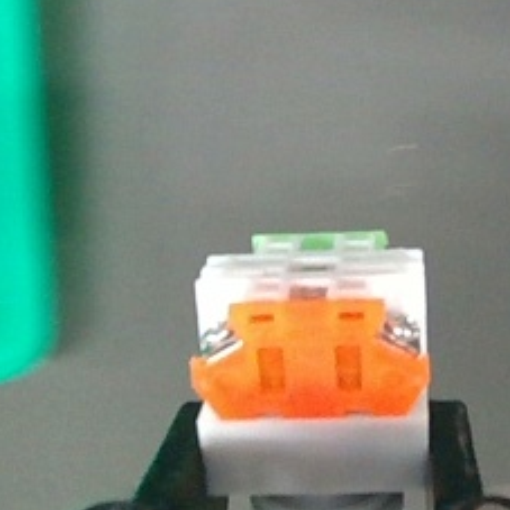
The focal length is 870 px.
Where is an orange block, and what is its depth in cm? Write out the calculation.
Pixel: (311, 358)
Endpoints: (191, 361), (425, 355)
Apparent size = √((425 - 191)² + (361 - 355)²) = 234 px
Actual size ≈ 3.8 cm
Depth = focal length × actual size / apparent size = 870 × 3.8 / 234 = 14.1 cm
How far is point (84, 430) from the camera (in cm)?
42.7
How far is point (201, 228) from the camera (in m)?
0.37
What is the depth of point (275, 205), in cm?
36.7
